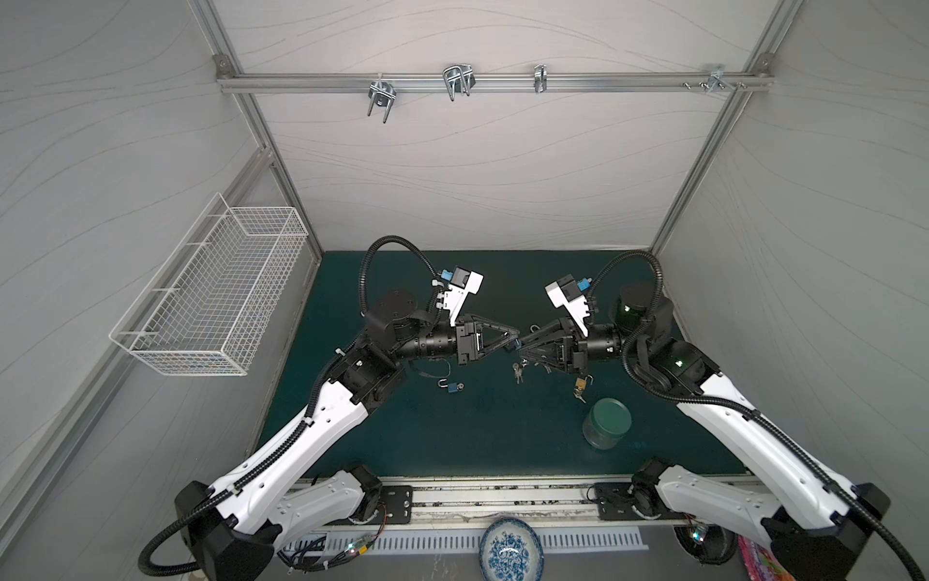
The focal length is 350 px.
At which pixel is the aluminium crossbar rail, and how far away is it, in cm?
(698, 80), 81.3 cm
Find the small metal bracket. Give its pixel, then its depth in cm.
(540, 82), 79.5 cm
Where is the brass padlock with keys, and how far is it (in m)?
(580, 385), 0.926 m
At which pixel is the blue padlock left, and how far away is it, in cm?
(453, 388), 91.7 cm
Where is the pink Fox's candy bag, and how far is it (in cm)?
(759, 565), 67.4 cm
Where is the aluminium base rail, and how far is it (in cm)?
(515, 499), 77.1 cm
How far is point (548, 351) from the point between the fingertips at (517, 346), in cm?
5.6
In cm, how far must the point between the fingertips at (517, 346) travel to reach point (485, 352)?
6.6
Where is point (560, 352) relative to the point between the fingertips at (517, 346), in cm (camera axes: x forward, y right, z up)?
-2.9, 6.4, -0.3
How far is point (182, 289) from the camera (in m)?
0.646
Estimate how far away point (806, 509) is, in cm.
40.5
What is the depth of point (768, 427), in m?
0.441
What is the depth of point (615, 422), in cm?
76.6
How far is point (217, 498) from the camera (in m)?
0.391
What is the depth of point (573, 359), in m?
0.551
